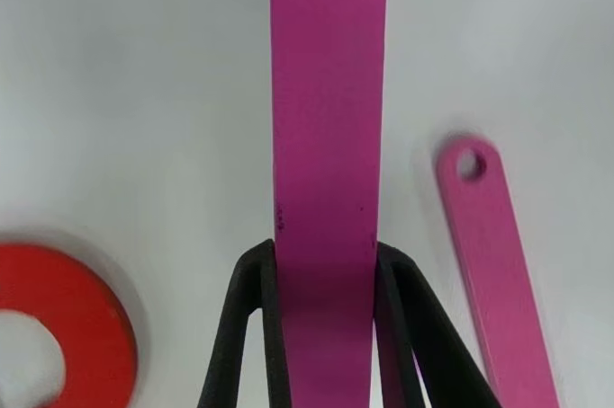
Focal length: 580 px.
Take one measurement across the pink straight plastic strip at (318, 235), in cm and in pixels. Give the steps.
Physical size ≈ 2.0 cm
Edge pixels: (275, 235), (375, 235)
Size in pixels = 375 − 275 = 100 px
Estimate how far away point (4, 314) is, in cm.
17.5
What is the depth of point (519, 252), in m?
0.17
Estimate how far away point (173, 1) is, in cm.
16.2
